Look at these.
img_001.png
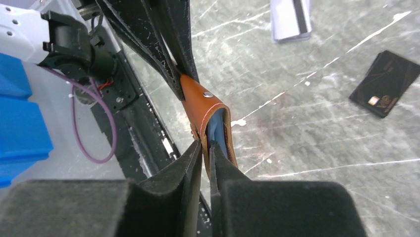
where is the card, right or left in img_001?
right
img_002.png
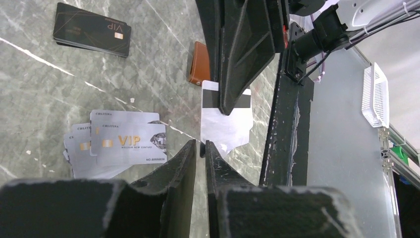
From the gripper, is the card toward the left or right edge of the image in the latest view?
left
